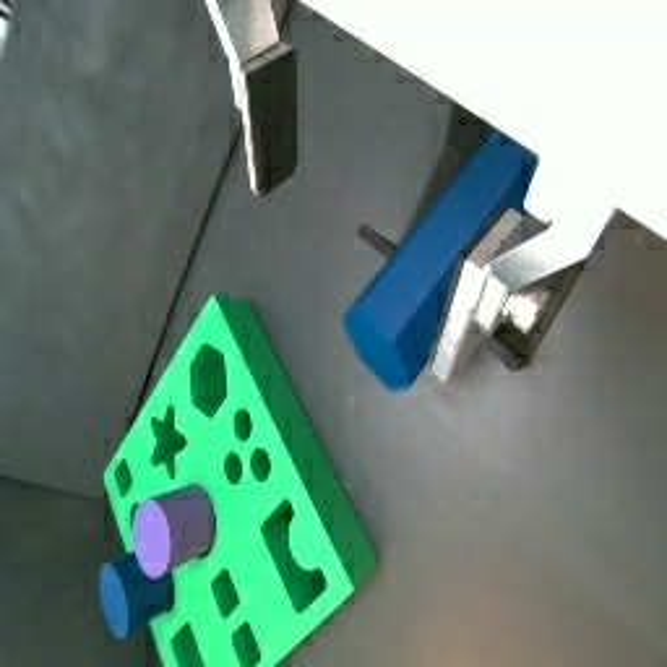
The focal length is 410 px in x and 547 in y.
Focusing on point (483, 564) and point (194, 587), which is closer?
point (483, 564)

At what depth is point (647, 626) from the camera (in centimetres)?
25.4

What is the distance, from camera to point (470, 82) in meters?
0.07

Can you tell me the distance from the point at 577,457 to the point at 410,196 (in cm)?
19.1

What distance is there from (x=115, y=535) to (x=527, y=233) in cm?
56.8

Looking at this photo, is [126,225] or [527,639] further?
[126,225]

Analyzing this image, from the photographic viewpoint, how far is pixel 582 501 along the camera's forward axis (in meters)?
0.27

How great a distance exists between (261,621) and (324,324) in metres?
0.20

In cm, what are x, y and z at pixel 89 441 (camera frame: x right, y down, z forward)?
(-29.7, 10.0, 51.0)

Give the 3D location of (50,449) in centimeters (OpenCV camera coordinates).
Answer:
(-34.1, 10.6, 50.2)

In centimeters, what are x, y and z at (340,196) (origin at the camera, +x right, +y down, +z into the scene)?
(1.3, -9.6, 37.4)

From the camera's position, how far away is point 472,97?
7.4 cm

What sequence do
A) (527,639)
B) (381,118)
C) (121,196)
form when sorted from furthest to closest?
(121,196)
(381,118)
(527,639)

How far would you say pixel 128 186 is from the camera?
16.76 inches

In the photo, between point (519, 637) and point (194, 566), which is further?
point (194, 566)

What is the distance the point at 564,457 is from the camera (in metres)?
0.28

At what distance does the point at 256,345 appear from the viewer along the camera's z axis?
389 mm

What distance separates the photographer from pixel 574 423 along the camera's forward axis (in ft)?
0.91

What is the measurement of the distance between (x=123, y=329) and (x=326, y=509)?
11.69 inches

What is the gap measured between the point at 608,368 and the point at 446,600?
0.17m

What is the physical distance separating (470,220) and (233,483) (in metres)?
0.26

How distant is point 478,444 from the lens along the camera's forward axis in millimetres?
308

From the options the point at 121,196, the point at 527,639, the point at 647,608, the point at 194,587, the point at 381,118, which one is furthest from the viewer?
the point at 121,196
